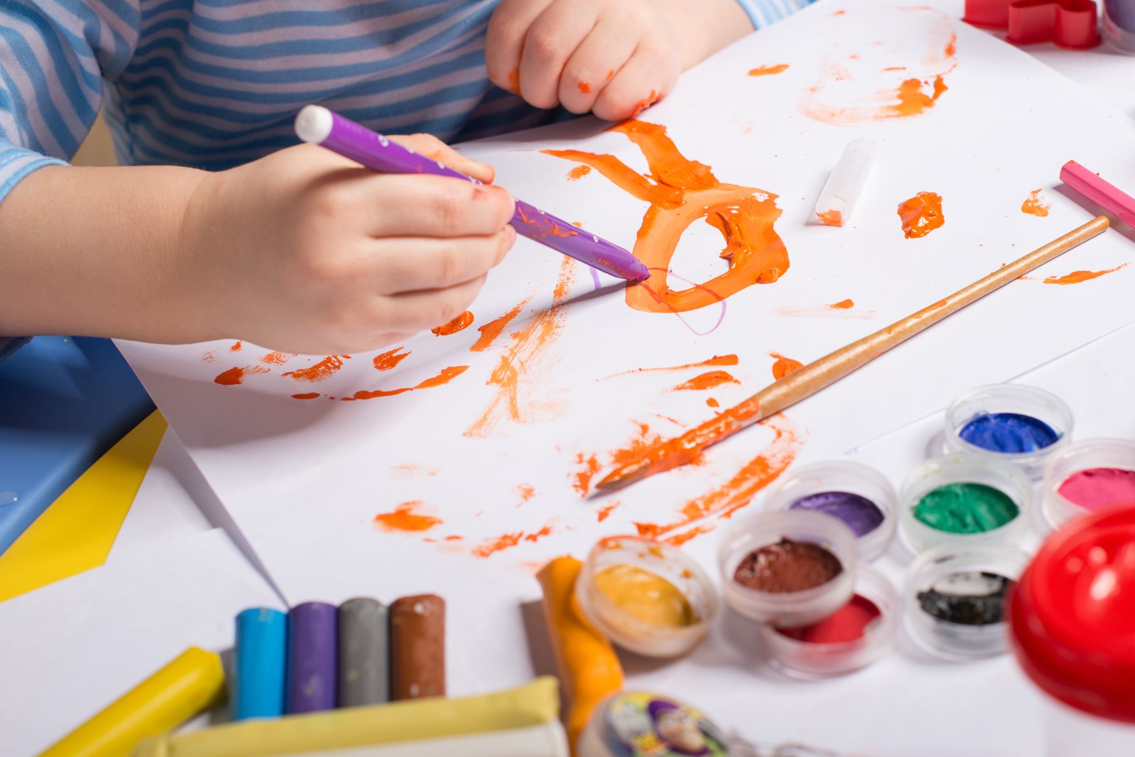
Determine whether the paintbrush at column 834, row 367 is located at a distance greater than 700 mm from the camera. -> no
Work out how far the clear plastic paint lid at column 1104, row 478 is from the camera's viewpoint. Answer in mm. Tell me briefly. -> About 400 mm from the camera.
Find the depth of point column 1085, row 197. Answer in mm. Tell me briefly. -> I'd estimate 493 mm.
